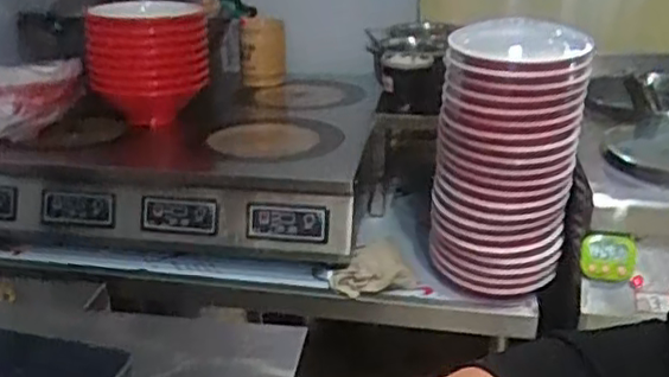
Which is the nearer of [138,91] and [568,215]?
[568,215]

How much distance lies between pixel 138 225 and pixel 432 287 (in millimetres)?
483

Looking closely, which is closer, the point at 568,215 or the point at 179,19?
the point at 568,215

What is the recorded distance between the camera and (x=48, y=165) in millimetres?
1232

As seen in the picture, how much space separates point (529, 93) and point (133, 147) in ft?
2.023

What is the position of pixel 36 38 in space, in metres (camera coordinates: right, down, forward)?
(-0.673, -0.339, 1.689)

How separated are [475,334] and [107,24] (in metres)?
0.831

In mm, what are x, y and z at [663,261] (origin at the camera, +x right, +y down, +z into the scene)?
(437, 97, 1031)

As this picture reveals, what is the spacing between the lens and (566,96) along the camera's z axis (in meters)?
1.063

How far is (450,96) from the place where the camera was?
1164mm

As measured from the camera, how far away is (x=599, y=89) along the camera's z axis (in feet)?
4.904

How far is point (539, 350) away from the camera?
38.4 cm

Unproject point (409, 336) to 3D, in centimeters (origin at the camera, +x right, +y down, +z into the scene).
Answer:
(11.5, 22.6, 116.4)

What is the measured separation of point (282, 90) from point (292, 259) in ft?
2.038

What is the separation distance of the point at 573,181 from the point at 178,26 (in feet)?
2.343

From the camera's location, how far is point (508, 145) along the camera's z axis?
108.6 centimetres

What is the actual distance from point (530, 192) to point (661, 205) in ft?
0.581

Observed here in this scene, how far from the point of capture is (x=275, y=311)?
1199 millimetres

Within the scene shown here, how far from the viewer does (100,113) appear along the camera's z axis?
140.0 centimetres

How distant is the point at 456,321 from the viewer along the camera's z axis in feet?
3.800

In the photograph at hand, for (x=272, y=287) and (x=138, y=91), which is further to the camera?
(x=138, y=91)
